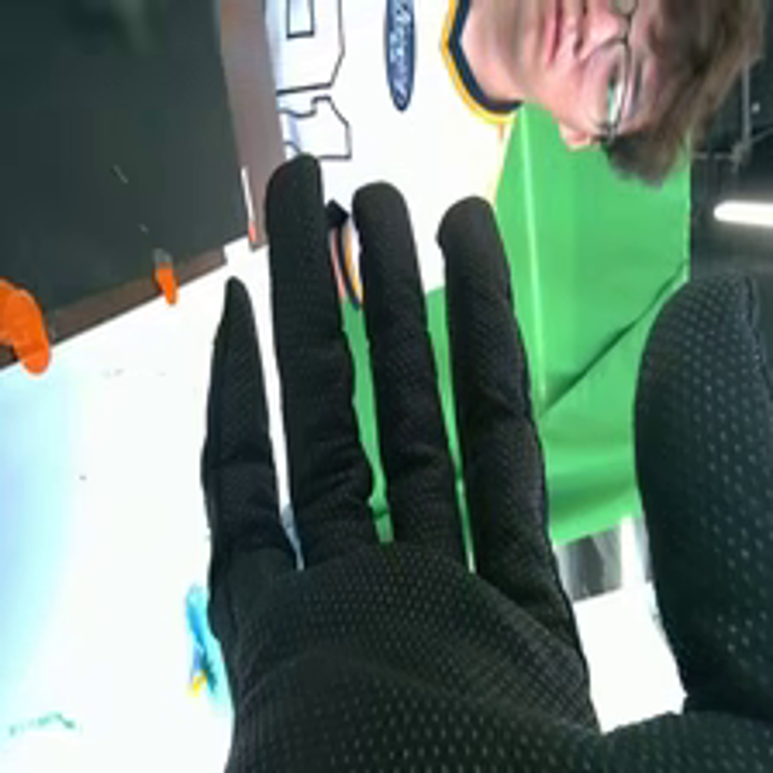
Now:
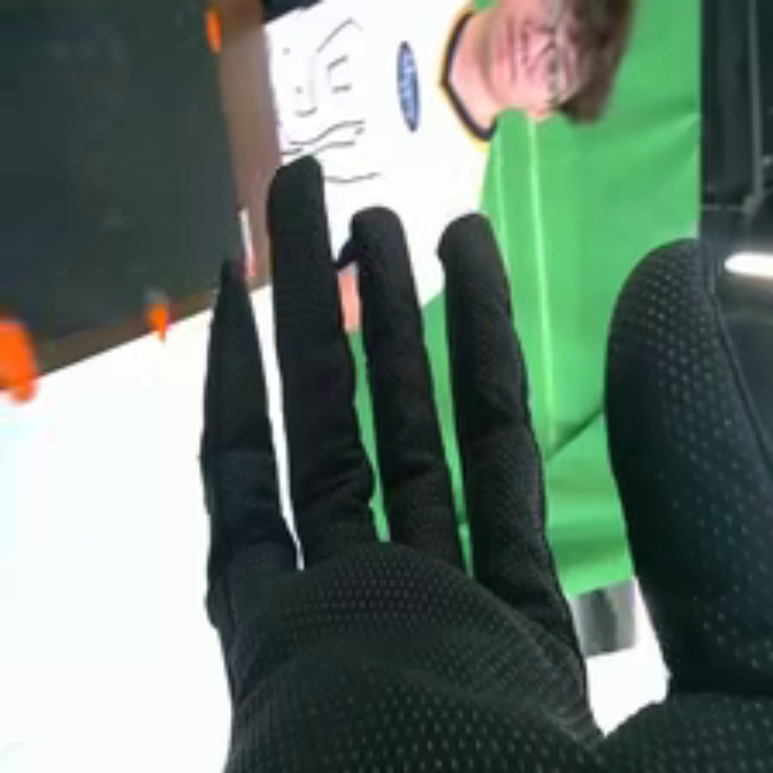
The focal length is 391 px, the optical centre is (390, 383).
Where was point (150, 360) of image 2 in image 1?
[160, 324]
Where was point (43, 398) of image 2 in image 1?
[59, 366]
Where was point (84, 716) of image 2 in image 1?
[113, 682]
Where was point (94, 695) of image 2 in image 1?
[122, 662]
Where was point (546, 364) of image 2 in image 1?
[540, 317]
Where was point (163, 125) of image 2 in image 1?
[164, 79]
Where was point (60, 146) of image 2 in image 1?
[63, 100]
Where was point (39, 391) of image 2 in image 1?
[55, 359]
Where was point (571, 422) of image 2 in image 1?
[565, 372]
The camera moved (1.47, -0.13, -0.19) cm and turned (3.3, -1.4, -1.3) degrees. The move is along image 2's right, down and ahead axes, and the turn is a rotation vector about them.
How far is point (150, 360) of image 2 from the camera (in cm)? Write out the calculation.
Match in image 1: (160, 324)
Lens distortion: small, but non-square pixels can throw off triangulation
Depth ~ 21.8 cm
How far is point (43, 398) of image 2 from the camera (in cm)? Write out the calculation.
Match in image 1: (59, 366)
Lens distortion: small
Without the rotation = (59, 366) rotated by (-3.3, 1.4, 1.3) degrees = (76, 381)
Shift in x = 76 - 43 = 33 px
Pixels from centre = 76 - 390 = -314 px
Depth = (focal length * move right - pixels from centre * move ahead) / shift = (391 * 1.47 - (-314) * (-0.19)) / 33 = (574.77 - 59.66) / 33 = 515.11 / 33 = 15.6 cm
